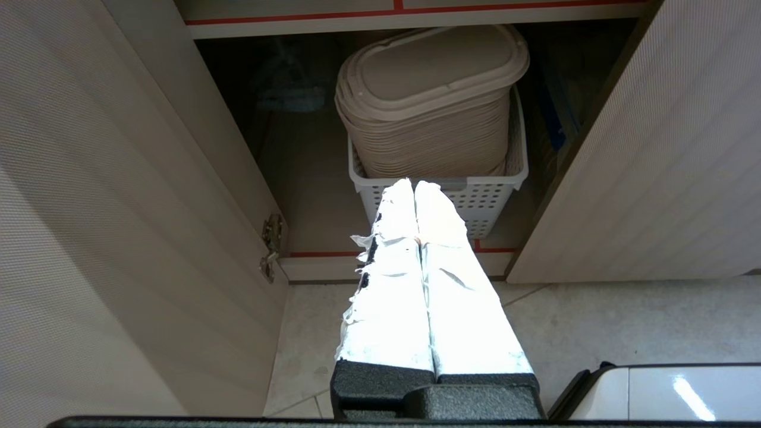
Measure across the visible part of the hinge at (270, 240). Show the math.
True size ≈ 10.8 cm
Endpoints: (266, 277), (274, 214)
Size in the image = √((274 − 266)² + (277 − 214)²) = 64 px
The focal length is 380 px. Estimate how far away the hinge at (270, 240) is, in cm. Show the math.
Distance = focal length × true size / size in the image = 380 × 10.8 / 64 = 64.1 cm
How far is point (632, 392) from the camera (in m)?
0.418
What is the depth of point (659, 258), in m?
0.616
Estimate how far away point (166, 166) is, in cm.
36.3
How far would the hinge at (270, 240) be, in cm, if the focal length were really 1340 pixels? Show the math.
Distance = focal length × true size / size in the image = 1340 × 10.8 / 64 = 226.1 cm
